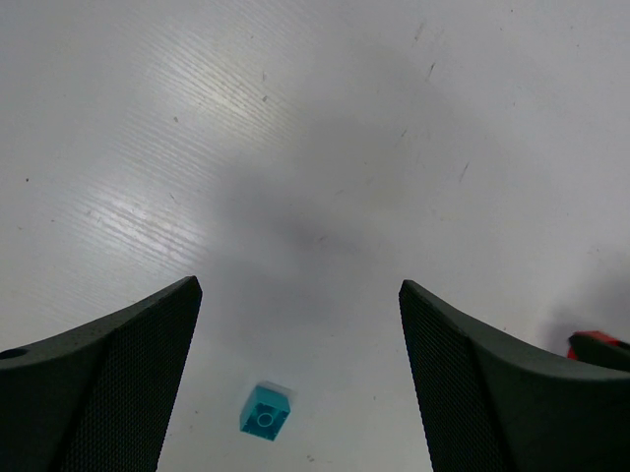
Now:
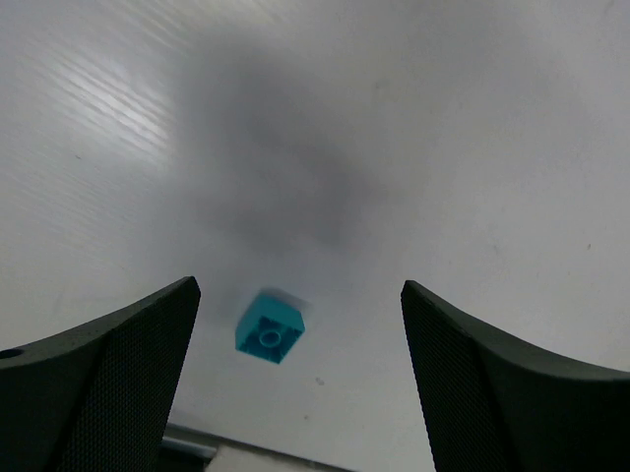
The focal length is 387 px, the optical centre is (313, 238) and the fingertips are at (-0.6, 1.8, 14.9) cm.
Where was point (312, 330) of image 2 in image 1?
[298, 413]
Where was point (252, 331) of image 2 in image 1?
[251, 415]
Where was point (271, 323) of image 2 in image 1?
[265, 407]
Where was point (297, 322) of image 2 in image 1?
[285, 405]
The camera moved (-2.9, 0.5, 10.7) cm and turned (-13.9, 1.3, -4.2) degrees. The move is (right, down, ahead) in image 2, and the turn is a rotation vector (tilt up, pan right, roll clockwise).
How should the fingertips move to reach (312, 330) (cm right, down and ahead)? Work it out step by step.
Same point in image 1: (298, 413)
Lens distortion: small
Corrected for the turn = (298, 413) rotated by (13.9, -1.3, 4.2) degrees = (282, 308)
Parallax in x = 282 - 312 = -30 px
Pixels from centre = 282 - 313 = -31 px
Depth = (focal length · move right - pixels from centre · move ahead) / parallax = (387 · (-2.9) - (-31) · 10.7) / (-30) = (-1122.3 - (-331.7)) / (-30) = -790.6 / (-30) = 26.4 cm
Right of the camera = (x - centre x) · depth / focal length = (312 - 313) · 26.4 / 387 = -0.1 cm
Down from the camera = (y - centre y) · depth / focal length = (330 - 238) · 26.4 / 387 = 6.3 cm
Offset = (right, down, depth) - fingertips = (-0.1, 6.3, 26.4) - (-0.6, 1.8, 14.9) = (0.5, 4.5, 11.5) cm
Between the fingers? no
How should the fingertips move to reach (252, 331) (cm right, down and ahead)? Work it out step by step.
Same point in image 1: (251, 415)
Lens distortion: small
Corrected for the turn = (251, 415) rotated by (13.9, -1.3, 4.2) degrees = (238, 307)
Parallax in y = 307 - 331 = -24 px
Pixels from centre = 307 - 238 = 69 px
Depth = (focal length · move down - pixels from centre · move ahead) / parallax = (387 · 0.5 - 69 · 10.7) / (-24) = (193.5 - 738.3) / (-24) = -544.8 / (-24) = 22.7 cm
Right of the camera = (x - centre x) · depth / focal length = (252 - 313) · 22.7 / 387 = -3.6 cm
Down from the camera = (y - centre y) · depth / focal length = (331 - 238) · 22.7 / 387 = 5.5 cm
Offset = (right, down, depth) - fingertips = (-3.6, 5.5, 22.7) - (-0.6, 1.8, 14.9) = (-3.0, 3.7, 7.8) cm
Between the fingers? no
